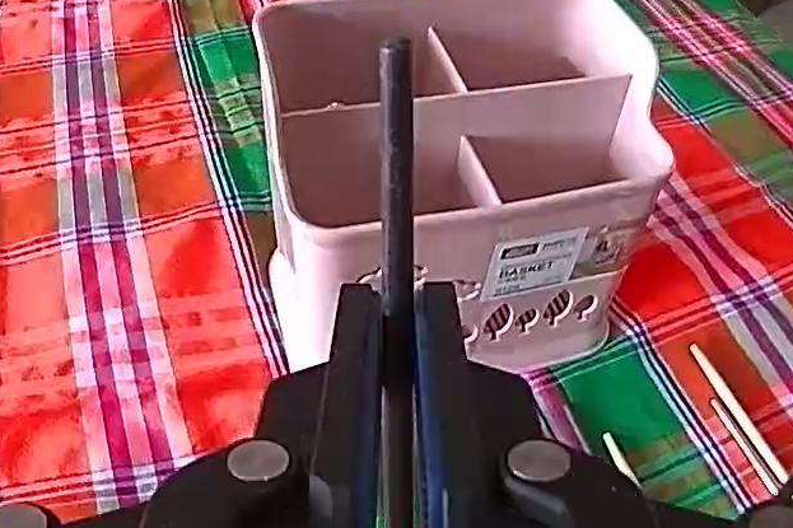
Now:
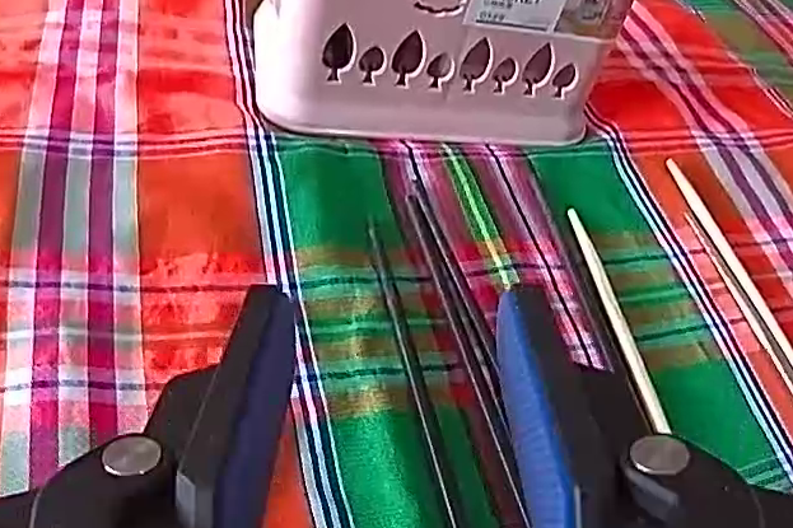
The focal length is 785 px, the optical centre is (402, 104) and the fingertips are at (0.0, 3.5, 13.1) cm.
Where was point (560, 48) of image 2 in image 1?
[577, 289]
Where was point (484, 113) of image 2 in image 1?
[511, 353]
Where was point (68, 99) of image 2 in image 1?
[119, 430]
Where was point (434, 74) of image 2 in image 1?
[459, 336]
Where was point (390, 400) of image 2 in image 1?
out of view
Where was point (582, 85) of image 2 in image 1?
[603, 301]
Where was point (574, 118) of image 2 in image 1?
[598, 328]
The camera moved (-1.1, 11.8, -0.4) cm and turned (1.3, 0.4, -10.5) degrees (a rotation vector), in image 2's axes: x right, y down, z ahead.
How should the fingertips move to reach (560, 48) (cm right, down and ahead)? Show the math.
Same point in image 1: (577, 289)
Lens distortion: small
Without the rotation = (577, 289) rotated by (-1.3, -0.4, 10.5) degrees = (534, 336)
Parallax in y = 336 - 48 = 288 px
Pixels from centre = 336 - 104 = 232 px
Depth = (focal length * move down - pixels from centre * move ahead) / parallax = (785 * 11.8 - 232 * (-0.4)) / 288 = (9263 - (-92.8)) / 288 = 9355.8 / 288 = 32.5 cm
Right of the camera: about 6.7 cm
Down from the camera: about -2.3 cm
From the fingertips = (right, down, depth) - fingertips = (6.7, -2.3, 32.5) - (0.0, 3.5, 13.1) = (6.7, -5.8, 19.4) cm
Between the fingers? no
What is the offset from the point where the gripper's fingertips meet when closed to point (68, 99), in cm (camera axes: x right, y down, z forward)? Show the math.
Same point in image 1: (119, 430)
Lens distortion: too large to triangulate
Estimated depth: about 29.0 cm
Right of the camera: about -13.2 cm
Down from the camera: about -0.2 cm
From the fingertips = (right, down, depth) - fingertips = (-13.2, -0.2, 29.0) - (0.0, 3.5, 13.1) = (-13.2, -3.7, 15.9) cm
Between the fingers? no
